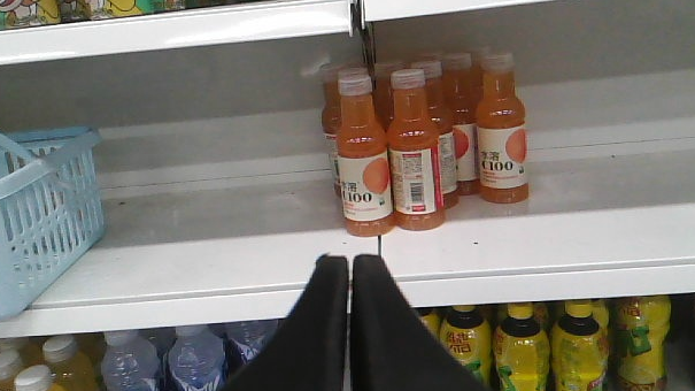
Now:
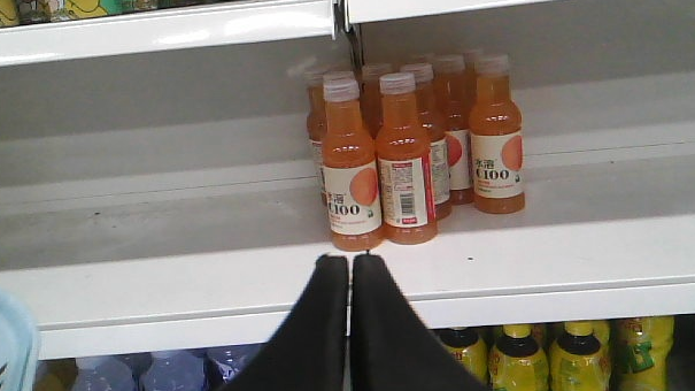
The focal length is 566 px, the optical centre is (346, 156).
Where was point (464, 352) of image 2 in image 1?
[470, 333]
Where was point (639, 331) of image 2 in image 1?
[637, 316]
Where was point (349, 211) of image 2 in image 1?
[362, 198]
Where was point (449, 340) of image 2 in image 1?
[456, 322]
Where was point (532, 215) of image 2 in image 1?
[535, 205]
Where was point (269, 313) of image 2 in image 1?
[287, 291]
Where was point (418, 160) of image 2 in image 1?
[427, 151]
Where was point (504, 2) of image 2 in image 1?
[507, 2]
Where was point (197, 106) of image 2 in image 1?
[217, 101]
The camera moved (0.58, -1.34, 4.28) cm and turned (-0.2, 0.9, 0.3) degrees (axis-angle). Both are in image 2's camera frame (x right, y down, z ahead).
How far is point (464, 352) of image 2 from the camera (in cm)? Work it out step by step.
Match in image 1: (470, 333)
Lens distortion: small
With the camera's turn undone = (470, 333) rotated by (0.2, -0.9, -0.3) degrees = (461, 330)
Disparity in y = 330 - 352 = -22 px
Pixels from centre = 330 - 156 = 174 px
Depth = (focal length * move down - pixels from centre * move ahead) / disparity = (566 * (-1.34) - 174 * 4.28) / (-22) = (-758.44 - 744.72) / (-22) = -1503.16 / (-22) = 68.3 cm
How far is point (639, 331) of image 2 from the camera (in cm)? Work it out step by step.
Match in image 1: (637, 316)
Lens distortion: small
With the camera's turn undone = (637, 316) rotated by (0.2, -0.9, -0.3) degrees = (626, 311)
Disparity in y = 311 - 331 = -20 px
Pixels from centre = 311 - 156 = 155 px
Depth = (focal length * move down - pixels from centre * move ahead) / disparity = (566 * (-1.34) - 155 * 4.28) / (-20) = (-758.44 - 663.4) / (-20) = -1421.84 / (-20) = 71.1 cm
